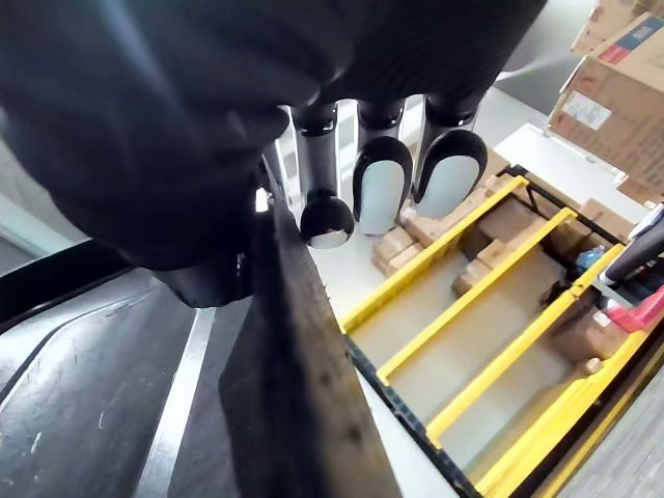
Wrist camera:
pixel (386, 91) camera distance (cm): 6.7
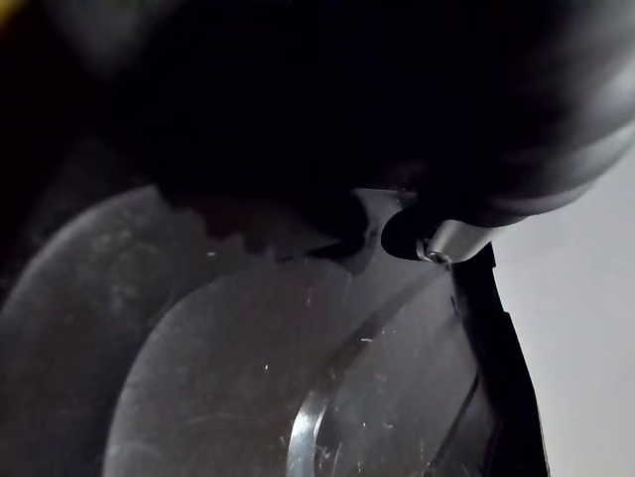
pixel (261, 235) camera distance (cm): 9.7
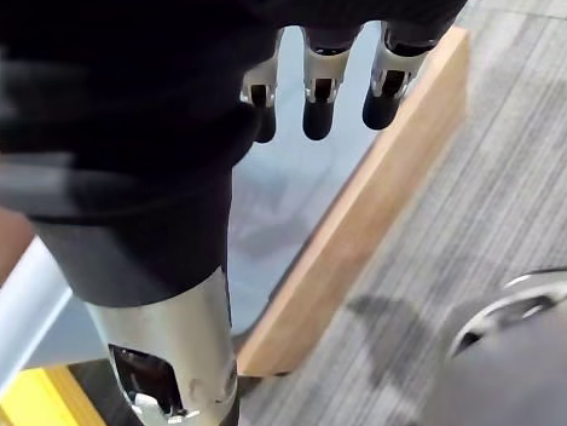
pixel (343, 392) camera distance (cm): 58.2
